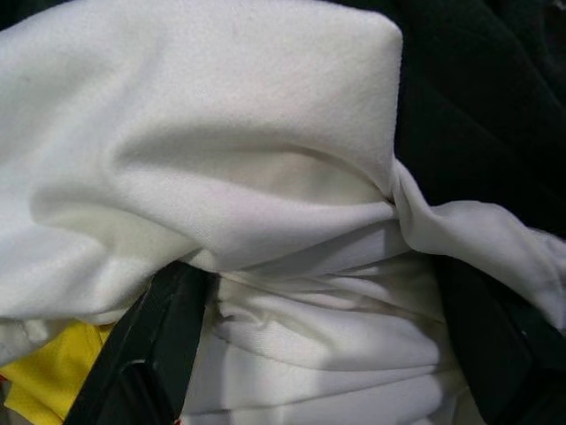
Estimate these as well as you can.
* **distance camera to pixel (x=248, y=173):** 3 inches
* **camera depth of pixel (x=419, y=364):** 4 inches
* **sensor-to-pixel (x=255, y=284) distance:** 4 inches
